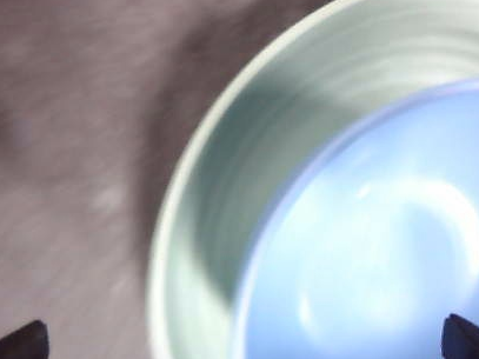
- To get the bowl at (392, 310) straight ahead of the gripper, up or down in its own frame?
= down
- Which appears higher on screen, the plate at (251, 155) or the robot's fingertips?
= the plate at (251, 155)
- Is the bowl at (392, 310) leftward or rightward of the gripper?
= right
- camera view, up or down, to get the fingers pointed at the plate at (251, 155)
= up
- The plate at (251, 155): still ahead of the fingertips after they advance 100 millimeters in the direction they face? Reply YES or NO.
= NO
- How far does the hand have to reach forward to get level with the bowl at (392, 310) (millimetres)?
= 67
